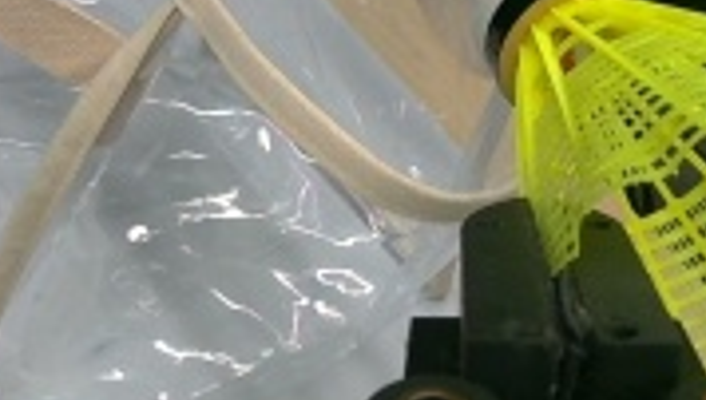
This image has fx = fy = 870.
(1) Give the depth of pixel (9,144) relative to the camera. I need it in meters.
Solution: roughly 0.429 m
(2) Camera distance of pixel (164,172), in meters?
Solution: roughly 0.442 m
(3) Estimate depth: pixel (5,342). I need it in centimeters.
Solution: roughly 36.7 cm
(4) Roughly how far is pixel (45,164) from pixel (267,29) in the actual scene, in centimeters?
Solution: roughly 29.9 cm
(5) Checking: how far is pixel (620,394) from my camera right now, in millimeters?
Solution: roughly 75 mm
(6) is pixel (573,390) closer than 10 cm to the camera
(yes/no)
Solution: yes
